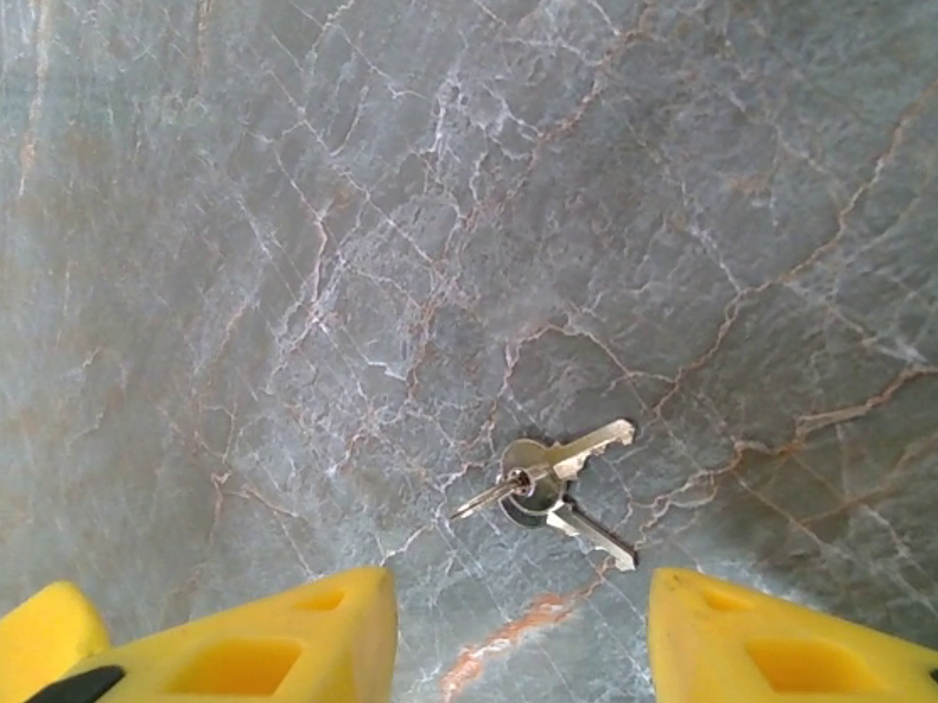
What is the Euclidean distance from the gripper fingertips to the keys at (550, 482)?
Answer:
3.0 centimetres
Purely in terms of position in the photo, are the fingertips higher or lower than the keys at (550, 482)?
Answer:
lower
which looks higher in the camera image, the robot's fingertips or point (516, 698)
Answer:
the robot's fingertips
